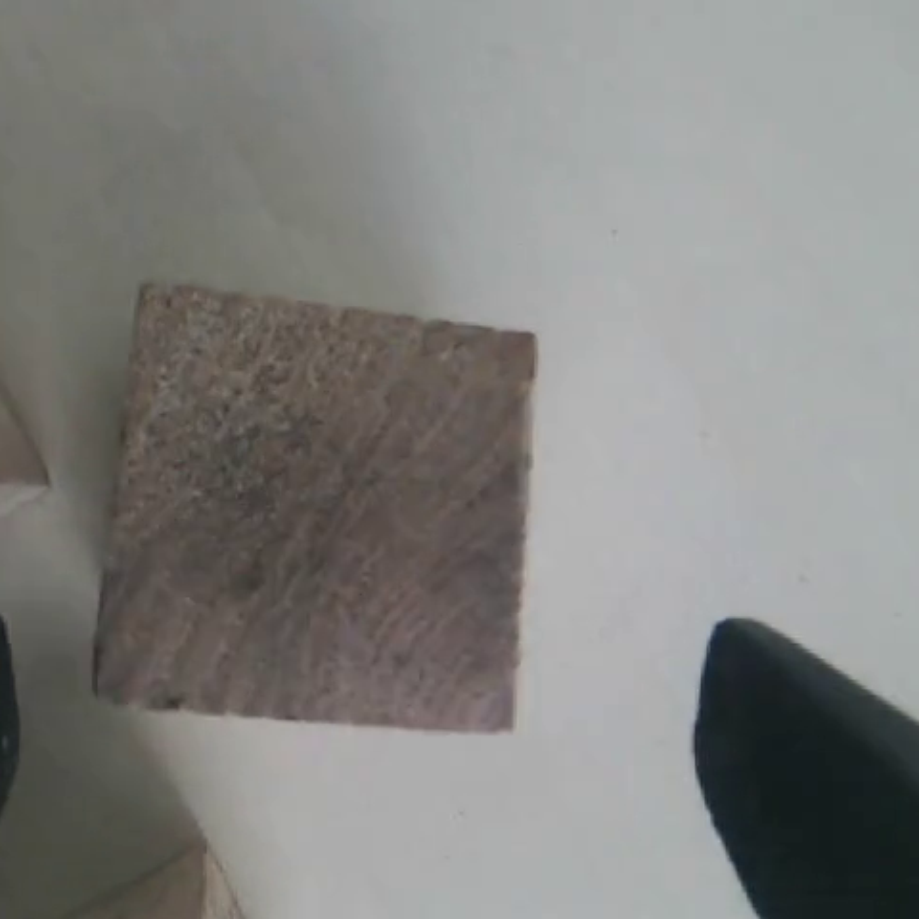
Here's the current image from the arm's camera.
Lining the jaws up with the third-largest pale wooden cube requires a translation of 0.3 cm to the left and 2.3 cm up.
